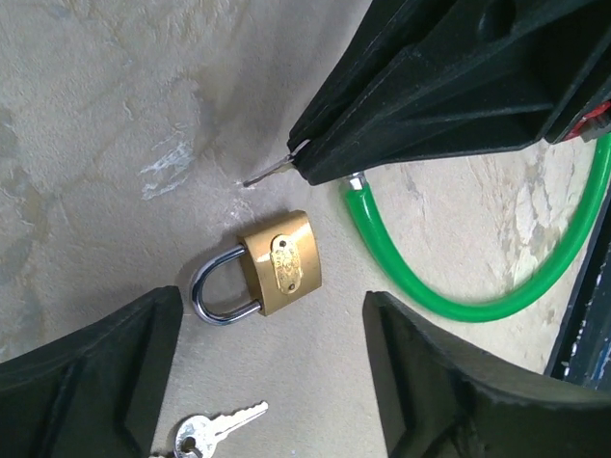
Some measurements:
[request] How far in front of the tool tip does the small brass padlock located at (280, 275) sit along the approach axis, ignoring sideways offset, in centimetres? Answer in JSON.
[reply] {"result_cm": 2.0}
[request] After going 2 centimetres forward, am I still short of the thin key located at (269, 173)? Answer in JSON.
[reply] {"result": true}
